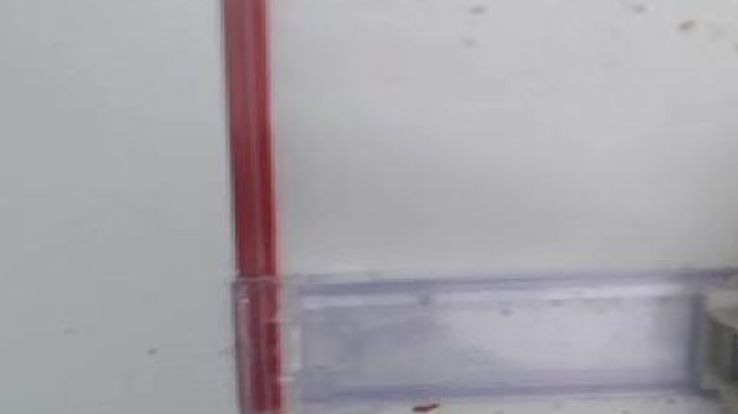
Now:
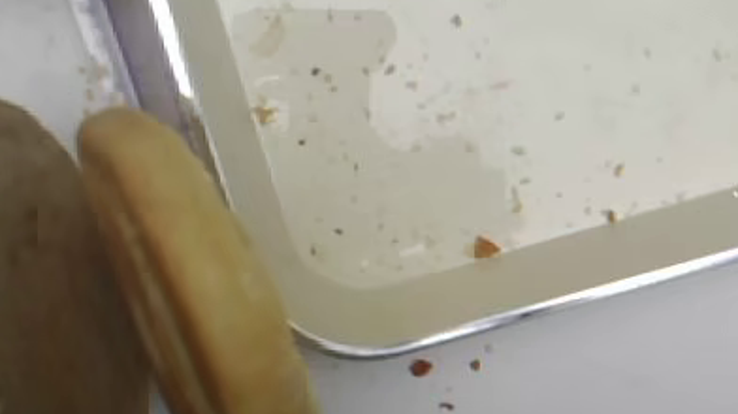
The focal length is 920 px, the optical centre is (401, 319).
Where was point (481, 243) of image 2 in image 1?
out of view
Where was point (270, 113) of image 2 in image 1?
out of view
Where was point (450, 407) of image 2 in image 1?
out of view
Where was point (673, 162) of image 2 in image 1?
out of view
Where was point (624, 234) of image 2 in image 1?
out of view
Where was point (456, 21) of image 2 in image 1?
out of view
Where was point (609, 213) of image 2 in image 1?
out of view
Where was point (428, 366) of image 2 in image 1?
out of view
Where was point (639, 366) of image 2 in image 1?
out of view
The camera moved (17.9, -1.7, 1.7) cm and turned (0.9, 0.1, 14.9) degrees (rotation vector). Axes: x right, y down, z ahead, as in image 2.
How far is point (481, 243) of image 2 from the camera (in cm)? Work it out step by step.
Same point in image 1: out of view, so can't triangulate
Depth ≈ 23.4 cm
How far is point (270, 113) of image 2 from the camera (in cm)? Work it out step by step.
Same point in image 1: out of view, so can't triangulate
Depth ≈ 22.1 cm
